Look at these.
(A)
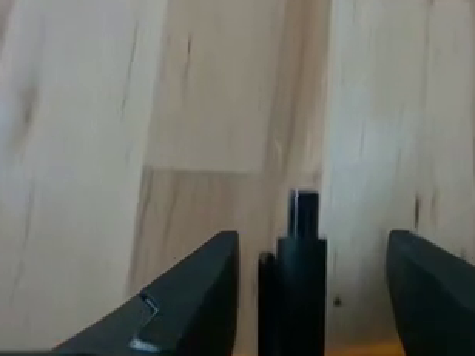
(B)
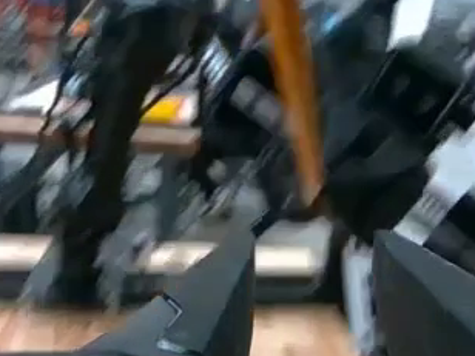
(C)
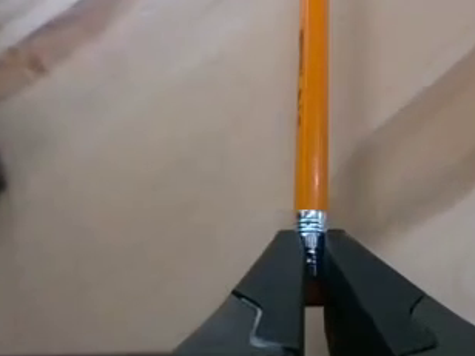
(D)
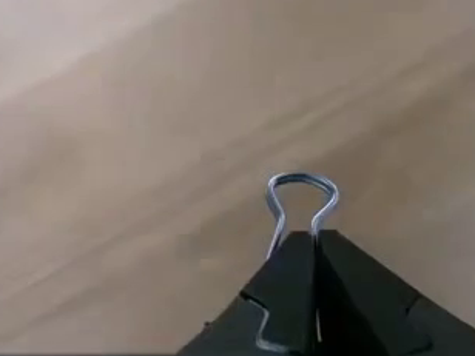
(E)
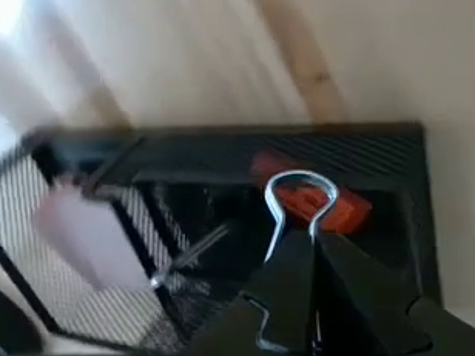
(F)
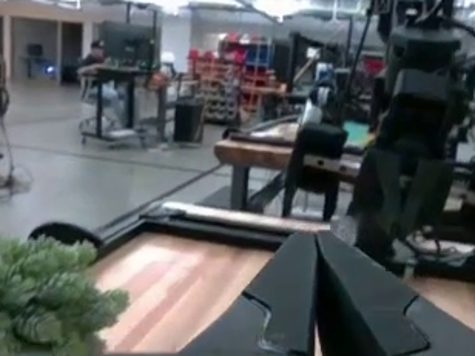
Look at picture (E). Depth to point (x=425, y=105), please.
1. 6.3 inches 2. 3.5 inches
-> 1. 6.3 inches
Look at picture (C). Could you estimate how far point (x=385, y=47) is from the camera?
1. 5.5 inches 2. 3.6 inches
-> 1. 5.5 inches
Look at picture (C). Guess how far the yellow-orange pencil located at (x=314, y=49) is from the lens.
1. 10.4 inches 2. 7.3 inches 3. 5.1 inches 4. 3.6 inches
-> 3. 5.1 inches
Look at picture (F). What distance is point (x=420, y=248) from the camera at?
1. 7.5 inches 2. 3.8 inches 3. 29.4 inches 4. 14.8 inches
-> 3. 29.4 inches
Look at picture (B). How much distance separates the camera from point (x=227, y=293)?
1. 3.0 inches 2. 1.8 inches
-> 1. 3.0 inches
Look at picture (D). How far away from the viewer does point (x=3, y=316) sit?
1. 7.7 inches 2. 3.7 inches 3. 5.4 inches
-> 3. 5.4 inches
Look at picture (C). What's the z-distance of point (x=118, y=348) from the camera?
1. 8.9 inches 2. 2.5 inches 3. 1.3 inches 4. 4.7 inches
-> 4. 4.7 inches
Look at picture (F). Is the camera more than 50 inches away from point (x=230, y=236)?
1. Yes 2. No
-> 2. No
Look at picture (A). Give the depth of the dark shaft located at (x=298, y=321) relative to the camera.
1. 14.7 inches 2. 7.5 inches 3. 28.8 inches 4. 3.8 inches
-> 4. 3.8 inches
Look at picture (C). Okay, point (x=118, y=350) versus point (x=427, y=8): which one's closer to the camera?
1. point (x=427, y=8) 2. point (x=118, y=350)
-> 2. point (x=118, y=350)
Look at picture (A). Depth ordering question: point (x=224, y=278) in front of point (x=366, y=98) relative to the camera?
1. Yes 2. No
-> 1. Yes
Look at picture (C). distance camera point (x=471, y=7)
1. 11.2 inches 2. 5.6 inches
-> 2. 5.6 inches
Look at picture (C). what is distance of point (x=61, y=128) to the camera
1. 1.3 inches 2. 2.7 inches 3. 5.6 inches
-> 3. 5.6 inches
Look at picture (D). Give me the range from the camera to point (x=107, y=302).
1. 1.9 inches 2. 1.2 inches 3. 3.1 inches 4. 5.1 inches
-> 4. 5.1 inches
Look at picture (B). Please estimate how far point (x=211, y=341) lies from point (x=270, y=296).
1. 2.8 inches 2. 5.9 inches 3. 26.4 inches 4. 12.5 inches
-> 3. 26.4 inches
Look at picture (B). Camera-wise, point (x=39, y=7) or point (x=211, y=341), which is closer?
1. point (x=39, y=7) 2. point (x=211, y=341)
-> 2. point (x=211, y=341)
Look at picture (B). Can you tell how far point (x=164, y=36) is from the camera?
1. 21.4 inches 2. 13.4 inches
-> 1. 21.4 inches
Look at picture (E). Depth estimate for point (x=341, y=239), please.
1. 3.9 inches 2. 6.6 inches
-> 1. 3.9 inches
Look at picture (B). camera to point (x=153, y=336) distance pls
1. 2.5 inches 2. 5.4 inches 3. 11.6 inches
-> 1. 2.5 inches
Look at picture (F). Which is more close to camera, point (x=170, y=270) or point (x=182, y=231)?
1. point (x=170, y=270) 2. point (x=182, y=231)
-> 1. point (x=170, y=270)
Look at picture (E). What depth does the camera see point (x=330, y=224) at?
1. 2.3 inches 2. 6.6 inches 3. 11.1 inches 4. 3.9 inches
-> 2. 6.6 inches
